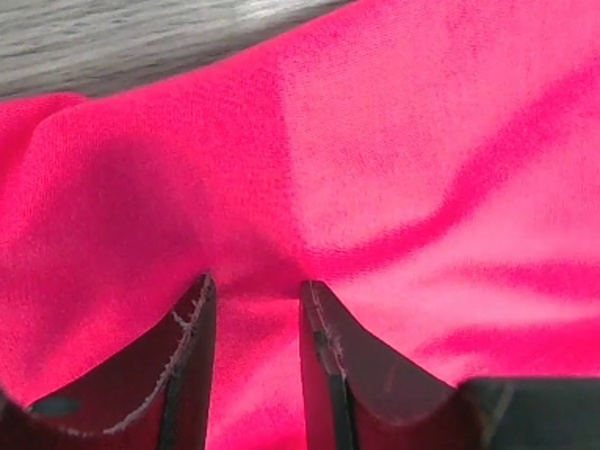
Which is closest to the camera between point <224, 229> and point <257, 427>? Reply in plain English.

Should be point <224, 229>.

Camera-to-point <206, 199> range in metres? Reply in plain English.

That's 0.138 metres.

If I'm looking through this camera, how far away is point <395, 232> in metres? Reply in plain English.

It's roughly 0.157 metres from the lens.

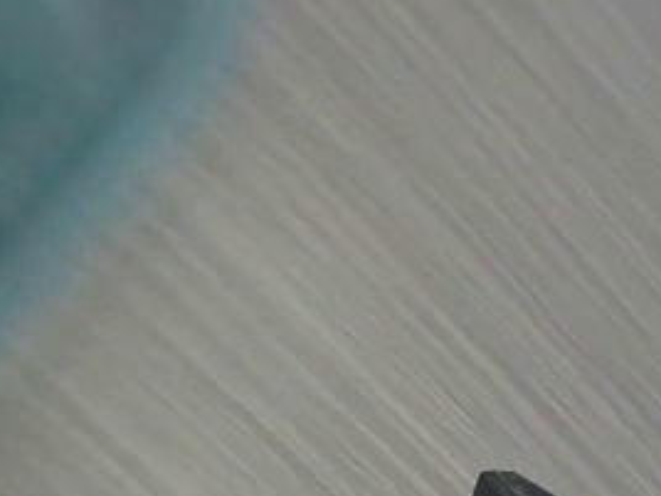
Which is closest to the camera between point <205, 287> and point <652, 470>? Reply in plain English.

Should be point <205, 287>.

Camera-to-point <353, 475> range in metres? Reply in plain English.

That's 0.395 metres.

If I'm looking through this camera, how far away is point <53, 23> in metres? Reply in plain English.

It's roughly 0.382 metres from the lens.

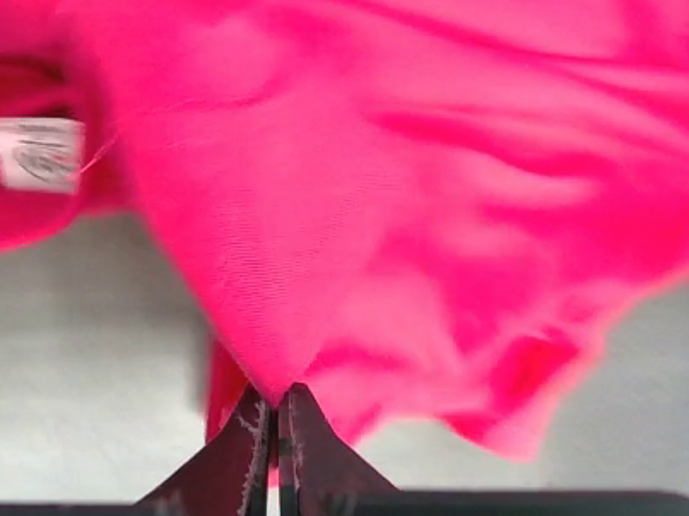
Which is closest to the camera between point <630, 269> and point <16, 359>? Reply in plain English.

Should be point <16, 359>.

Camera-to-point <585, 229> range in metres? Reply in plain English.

That's 0.279 metres.

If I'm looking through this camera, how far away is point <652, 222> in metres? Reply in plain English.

It's roughly 0.295 metres from the lens.

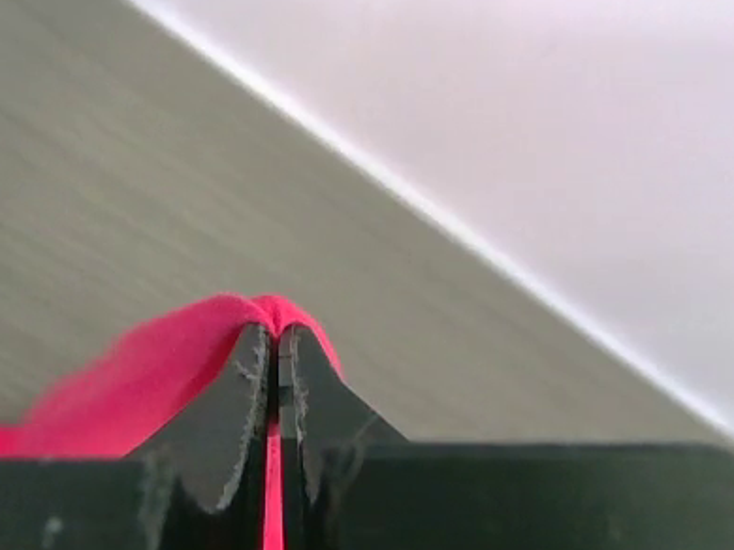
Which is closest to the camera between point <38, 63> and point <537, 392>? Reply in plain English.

Should be point <38, 63>.

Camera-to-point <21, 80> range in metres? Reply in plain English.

That's 0.566 metres.

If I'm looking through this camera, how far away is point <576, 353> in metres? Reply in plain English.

It's roughly 0.834 metres from the lens.

